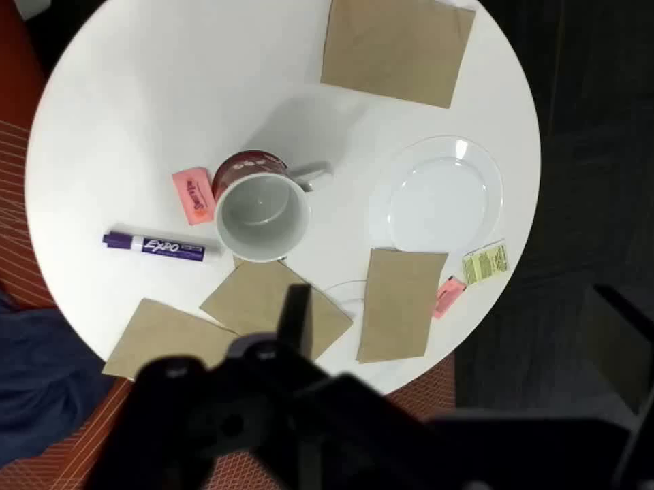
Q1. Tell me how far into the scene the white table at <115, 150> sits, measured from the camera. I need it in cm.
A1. 51.3 cm.

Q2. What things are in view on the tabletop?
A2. I can see a mug, a marker, a clear plate, brown napkins, pink packets and a yellow-green packet.

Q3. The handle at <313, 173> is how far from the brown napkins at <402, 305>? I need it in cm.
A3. 24.7 cm.

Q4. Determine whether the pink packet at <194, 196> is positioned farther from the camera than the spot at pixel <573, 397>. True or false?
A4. False.

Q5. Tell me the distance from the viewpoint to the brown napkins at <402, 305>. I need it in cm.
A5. 68.3 cm.

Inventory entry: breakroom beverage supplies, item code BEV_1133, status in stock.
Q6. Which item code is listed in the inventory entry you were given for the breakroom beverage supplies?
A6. The item code is BEV_1133.

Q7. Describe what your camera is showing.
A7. Seen from above, a round white table holds various small items, with dark gripper parts in front at the bottom of the view.

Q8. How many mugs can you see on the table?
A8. There is one mug on the table.

